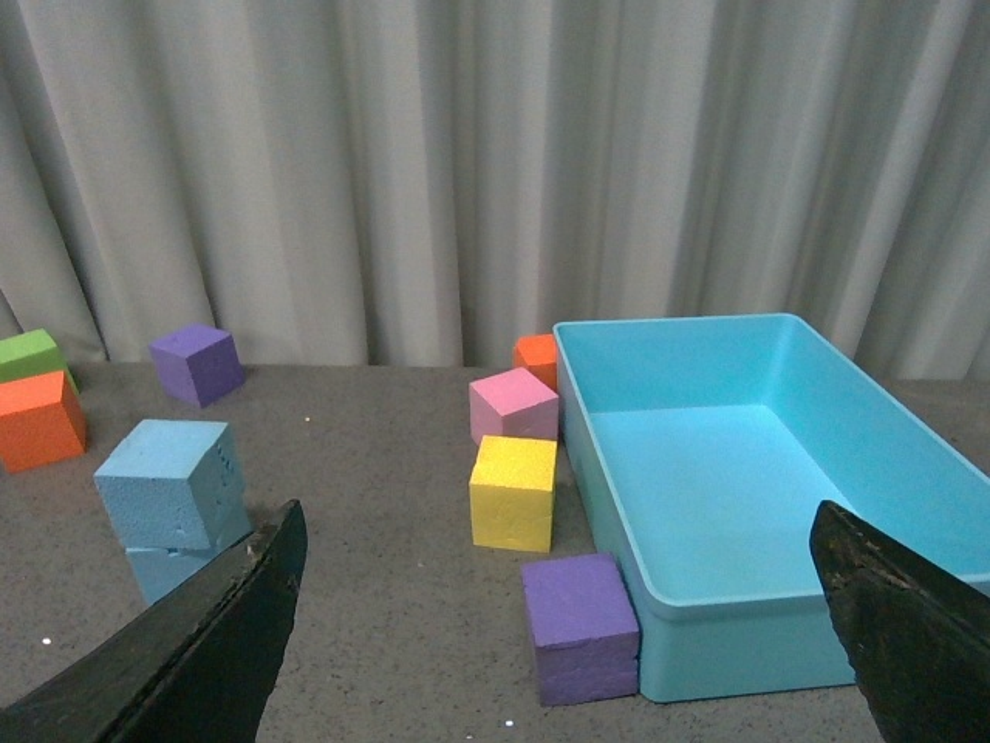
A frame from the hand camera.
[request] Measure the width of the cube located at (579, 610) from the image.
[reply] Approx. 0.059 m.
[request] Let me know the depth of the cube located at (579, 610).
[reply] Approx. 0.348 m.
